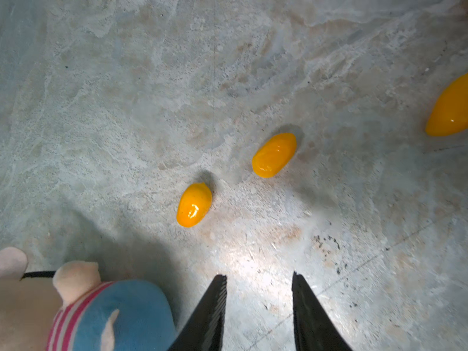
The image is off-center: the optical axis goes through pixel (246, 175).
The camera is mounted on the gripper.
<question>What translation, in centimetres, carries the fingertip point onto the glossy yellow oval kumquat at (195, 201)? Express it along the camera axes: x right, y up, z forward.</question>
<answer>-4.7, 3.0, 6.3</answer>
